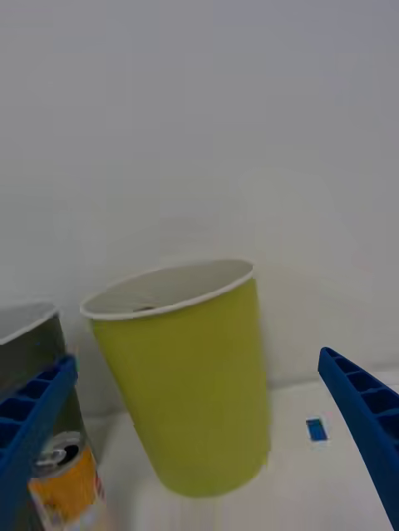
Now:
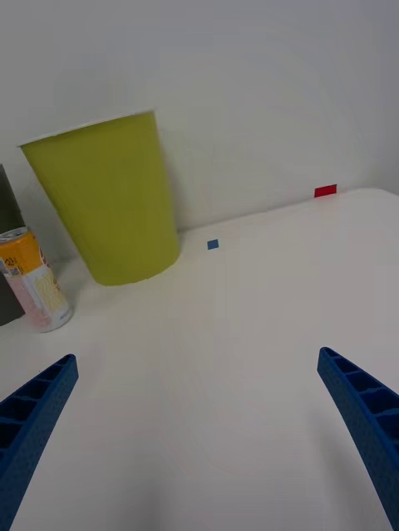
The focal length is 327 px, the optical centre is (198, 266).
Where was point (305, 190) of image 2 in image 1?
out of view
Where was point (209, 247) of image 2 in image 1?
[313, 437]
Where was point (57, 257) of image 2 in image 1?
[105, 408]
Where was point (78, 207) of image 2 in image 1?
[151, 399]
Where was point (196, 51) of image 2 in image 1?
[297, 189]
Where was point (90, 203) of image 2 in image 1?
[168, 398]
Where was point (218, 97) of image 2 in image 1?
[320, 239]
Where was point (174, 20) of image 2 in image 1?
[274, 158]
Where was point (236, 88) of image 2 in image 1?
[343, 229]
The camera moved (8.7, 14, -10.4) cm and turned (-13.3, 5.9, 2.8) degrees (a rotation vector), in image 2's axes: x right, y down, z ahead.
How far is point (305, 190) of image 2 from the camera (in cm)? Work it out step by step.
Match in image 1: out of view, so can't triangulate
Estimated depth ≈ 65.0 cm
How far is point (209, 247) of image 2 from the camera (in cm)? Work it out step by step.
Match in image 1: (313, 437)
Lens distortion: small
Without the rotation = (313, 437) rotated by (13.3, -5.9, -2.8) degrees = (274, 342)
Parallax in y = 342 - 247 = 95 px
Pixels from centre = 342 - 266 = 76 px
Depth = (focal length * move down - pixels from centre * move ahead) / parallax = (327 * 14 - 76 * (-10.4)) / 95 = (4578 - (-790.4)) / 95 = 5368.4 / 95 = 56.5 cm
